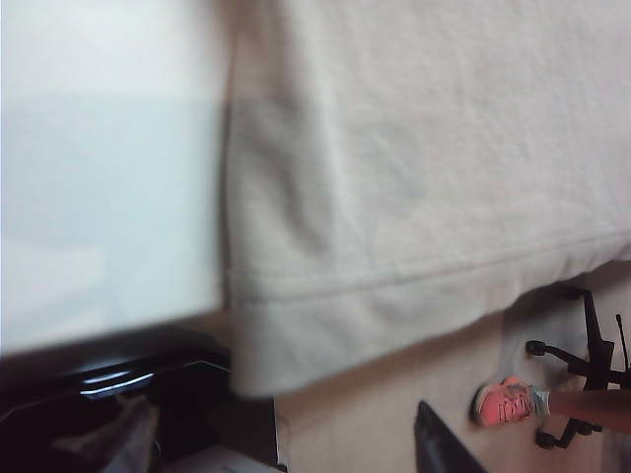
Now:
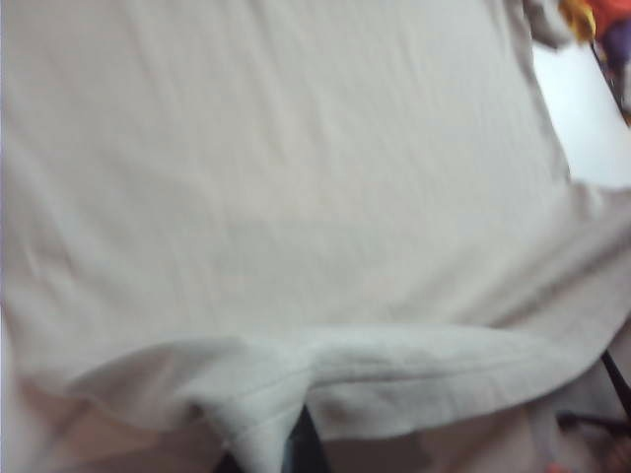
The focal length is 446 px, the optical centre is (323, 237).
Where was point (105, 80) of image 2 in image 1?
out of view
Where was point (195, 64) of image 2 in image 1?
out of view
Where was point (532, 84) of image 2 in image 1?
out of view
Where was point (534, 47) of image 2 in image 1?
out of view
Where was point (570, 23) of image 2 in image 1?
out of view
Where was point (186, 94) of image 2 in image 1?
out of view
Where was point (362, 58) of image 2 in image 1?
out of view
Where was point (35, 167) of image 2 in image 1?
out of view
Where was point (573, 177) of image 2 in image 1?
out of view
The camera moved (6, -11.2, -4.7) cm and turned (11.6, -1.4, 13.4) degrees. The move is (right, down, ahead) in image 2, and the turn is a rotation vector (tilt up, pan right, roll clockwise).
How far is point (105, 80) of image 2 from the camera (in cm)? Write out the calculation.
Same point in image 1: out of view, so can't triangulate
Depth ~ 19.7 cm
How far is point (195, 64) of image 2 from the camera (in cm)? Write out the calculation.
Same point in image 1: out of view, so can't triangulate
Depth ~ 22.3 cm
